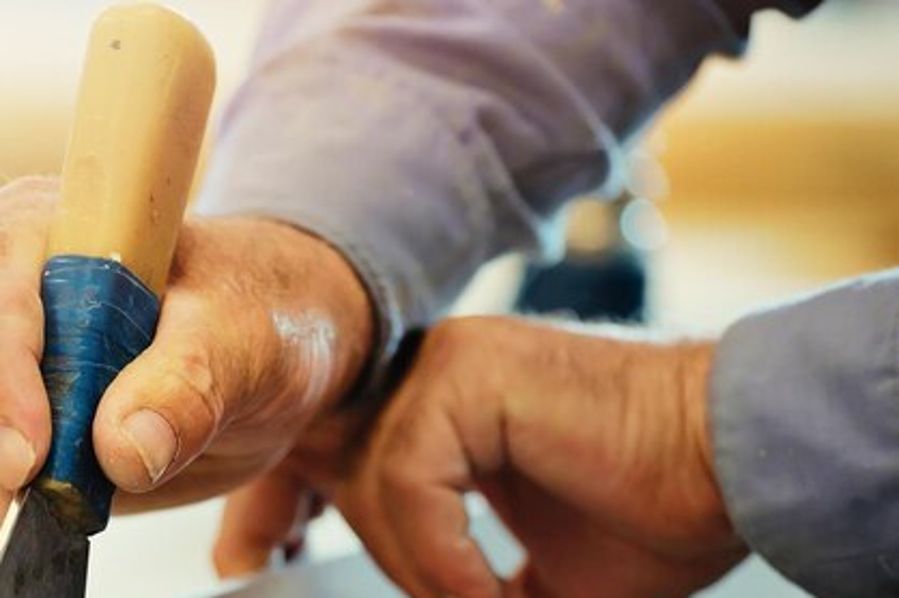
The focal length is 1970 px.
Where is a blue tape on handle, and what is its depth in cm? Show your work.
Position in the image: (87, 368)
Edges: (82, 528), (97, 259)
Size in pixels = √((97 − 82)² + (528 − 259)²) = 269 px
Physical size ≈ 7.2 cm
Depth = focal length × physical size / size in pixels = 1970 × 7.2 / 269 = 52.7 cm
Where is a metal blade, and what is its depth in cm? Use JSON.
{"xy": [35, 594], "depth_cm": 49.6}
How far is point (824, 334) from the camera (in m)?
0.65
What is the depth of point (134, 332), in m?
0.54
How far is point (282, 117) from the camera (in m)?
0.75
